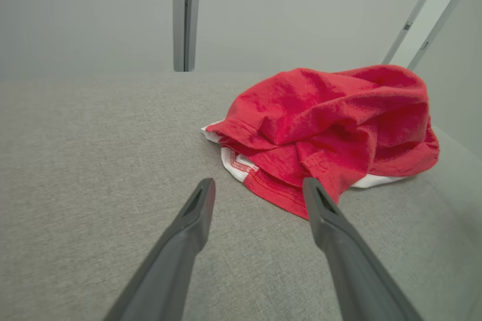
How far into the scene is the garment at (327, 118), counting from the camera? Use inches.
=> 8.2 inches.
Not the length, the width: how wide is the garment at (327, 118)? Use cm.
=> 13.6 centimetres.
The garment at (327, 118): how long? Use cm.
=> 20.5 centimetres.
